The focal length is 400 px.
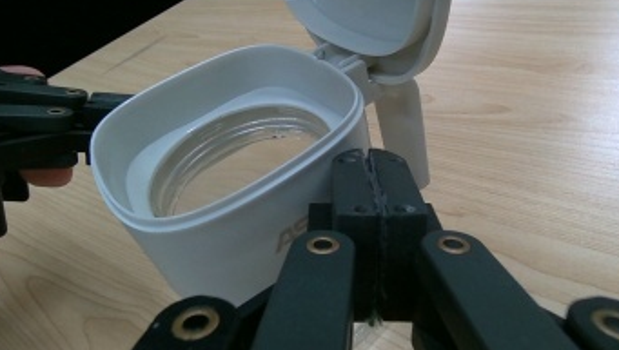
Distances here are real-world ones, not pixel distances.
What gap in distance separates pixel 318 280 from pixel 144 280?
177 millimetres

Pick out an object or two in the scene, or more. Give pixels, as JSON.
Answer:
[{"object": "collar", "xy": [222, 234]}]

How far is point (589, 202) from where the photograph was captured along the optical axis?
18.2 centimetres

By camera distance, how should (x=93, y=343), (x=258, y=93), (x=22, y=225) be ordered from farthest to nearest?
(x=22, y=225)
(x=93, y=343)
(x=258, y=93)

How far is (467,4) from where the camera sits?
363 mm

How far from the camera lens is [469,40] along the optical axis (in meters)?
0.315

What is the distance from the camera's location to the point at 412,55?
0.399 feet

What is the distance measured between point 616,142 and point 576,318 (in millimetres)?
202

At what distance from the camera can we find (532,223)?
18.2cm

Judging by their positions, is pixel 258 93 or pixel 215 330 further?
pixel 258 93

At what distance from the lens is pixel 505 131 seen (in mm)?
230

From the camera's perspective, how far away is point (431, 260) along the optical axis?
6.7 cm

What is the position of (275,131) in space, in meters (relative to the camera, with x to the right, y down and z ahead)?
(-0.013, -0.017, 0.154)

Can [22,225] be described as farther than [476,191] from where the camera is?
Yes

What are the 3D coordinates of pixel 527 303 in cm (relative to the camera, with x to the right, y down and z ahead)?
(3.1, 1.9, 5.6)

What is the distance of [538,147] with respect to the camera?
0.704ft

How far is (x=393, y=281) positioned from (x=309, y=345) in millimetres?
34

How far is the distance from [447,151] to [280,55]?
13.1 centimetres
